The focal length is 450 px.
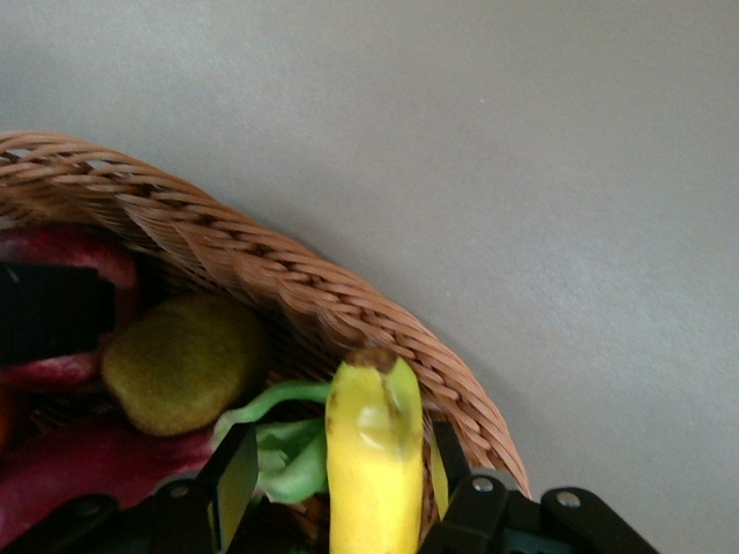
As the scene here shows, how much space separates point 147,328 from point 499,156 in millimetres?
183

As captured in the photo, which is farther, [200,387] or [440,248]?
[440,248]

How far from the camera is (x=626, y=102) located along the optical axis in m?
0.216

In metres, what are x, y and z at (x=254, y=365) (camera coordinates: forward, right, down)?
(0.199, -0.052, 0.039)

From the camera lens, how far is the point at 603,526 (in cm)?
9.4

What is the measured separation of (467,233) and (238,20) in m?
0.162

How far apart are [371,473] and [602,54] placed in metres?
0.219

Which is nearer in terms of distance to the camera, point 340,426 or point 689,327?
point 340,426

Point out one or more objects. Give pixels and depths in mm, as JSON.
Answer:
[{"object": "brownish-green fruit", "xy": [186, 364], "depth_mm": 183}]

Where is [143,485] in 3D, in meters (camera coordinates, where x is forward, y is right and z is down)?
(0.175, -0.091, 0.082)

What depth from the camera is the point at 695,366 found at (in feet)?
0.732

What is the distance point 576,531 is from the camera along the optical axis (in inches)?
3.67

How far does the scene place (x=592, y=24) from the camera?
21.5cm

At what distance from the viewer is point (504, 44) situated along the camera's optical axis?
21.9 centimetres

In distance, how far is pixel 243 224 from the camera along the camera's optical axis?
17.2cm

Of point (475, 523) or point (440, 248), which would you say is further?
point (440, 248)

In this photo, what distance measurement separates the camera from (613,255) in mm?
222

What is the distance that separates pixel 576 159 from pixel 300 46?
0.494ft
